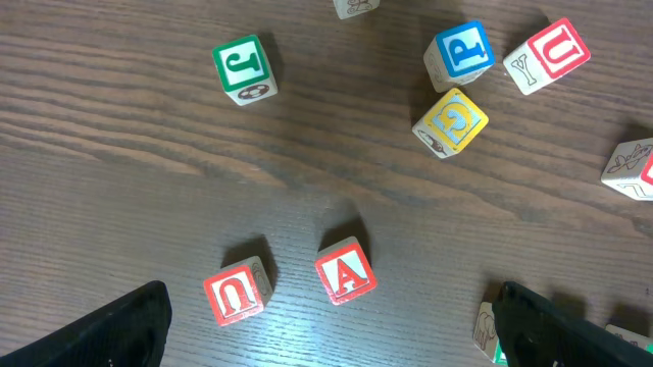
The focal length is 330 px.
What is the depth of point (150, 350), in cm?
8.8
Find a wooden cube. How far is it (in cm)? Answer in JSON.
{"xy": [239, 289], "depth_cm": 19.9}
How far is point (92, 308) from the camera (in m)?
0.230
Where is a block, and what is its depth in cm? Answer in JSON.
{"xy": [554, 51], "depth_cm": 20.1}
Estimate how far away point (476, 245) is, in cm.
22.7
